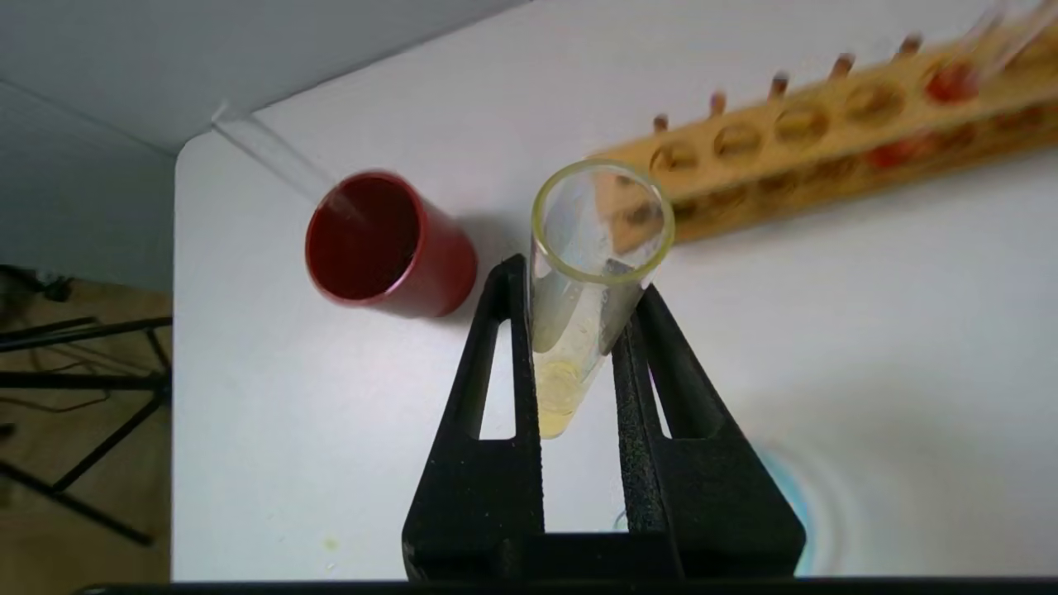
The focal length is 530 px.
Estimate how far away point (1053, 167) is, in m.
0.286
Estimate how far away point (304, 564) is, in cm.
38.2
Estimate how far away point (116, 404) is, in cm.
156.0
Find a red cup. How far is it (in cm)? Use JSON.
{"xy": [391, 259], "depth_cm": 38.9}
